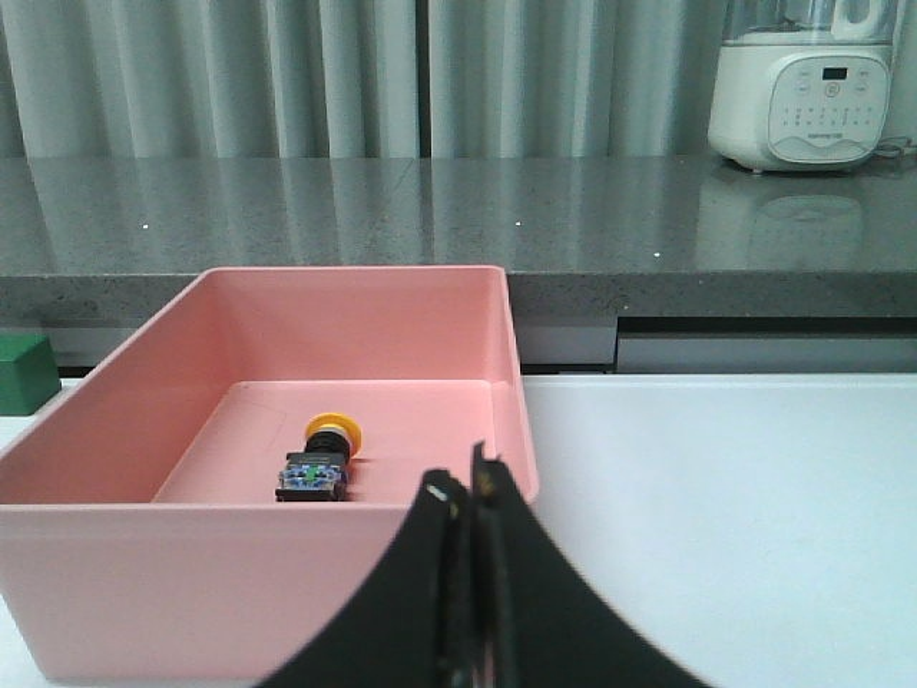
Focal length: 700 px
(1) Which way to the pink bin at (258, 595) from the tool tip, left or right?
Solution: left
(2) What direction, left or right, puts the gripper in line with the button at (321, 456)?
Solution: left
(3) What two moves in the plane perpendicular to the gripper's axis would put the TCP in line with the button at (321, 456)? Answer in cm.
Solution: left by 8.7 centimeters, then down by 15.6 centimeters
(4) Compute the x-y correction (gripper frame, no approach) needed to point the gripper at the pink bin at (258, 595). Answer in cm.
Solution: left by 8.7 centimeters, then down by 14.1 centimeters
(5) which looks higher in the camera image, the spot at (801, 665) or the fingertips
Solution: the fingertips
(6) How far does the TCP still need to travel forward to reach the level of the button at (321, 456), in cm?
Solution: about 28.1 centimeters
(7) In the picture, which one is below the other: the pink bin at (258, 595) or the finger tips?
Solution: the pink bin at (258, 595)
